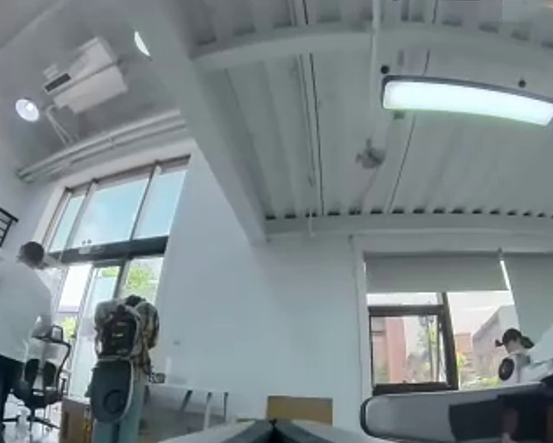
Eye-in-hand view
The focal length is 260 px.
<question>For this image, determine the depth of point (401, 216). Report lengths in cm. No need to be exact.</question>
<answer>273</answer>
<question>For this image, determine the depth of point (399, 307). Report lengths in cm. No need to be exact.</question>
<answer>252</answer>
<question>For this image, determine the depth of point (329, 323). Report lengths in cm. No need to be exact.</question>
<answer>233</answer>
